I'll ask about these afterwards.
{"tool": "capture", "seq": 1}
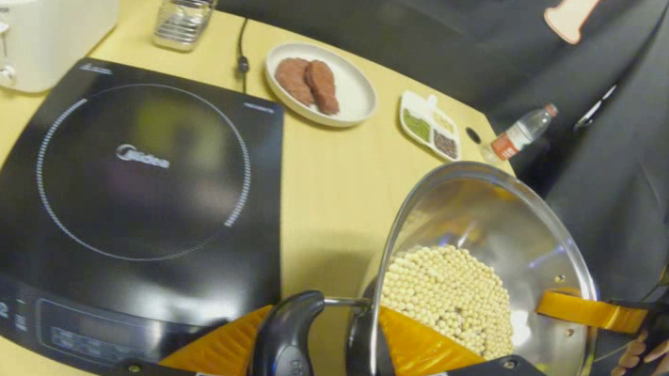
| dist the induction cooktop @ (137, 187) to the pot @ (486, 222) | 314mm |
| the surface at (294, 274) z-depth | 305mm |
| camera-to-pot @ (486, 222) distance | 252mm |
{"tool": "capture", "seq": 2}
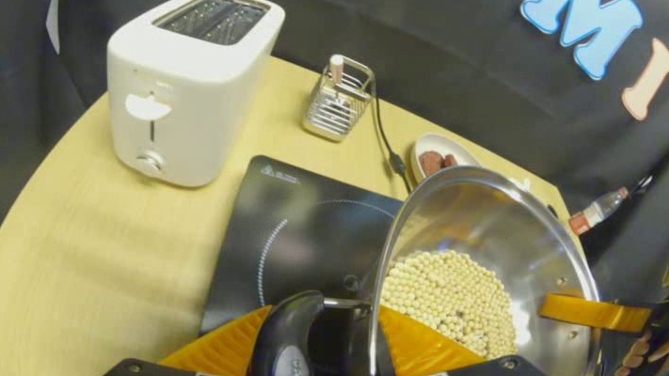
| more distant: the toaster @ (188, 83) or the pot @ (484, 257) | the pot |
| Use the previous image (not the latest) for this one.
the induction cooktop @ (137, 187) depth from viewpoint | 220mm |
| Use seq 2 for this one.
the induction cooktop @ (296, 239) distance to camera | 273mm |
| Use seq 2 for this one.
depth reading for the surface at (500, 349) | 204mm |
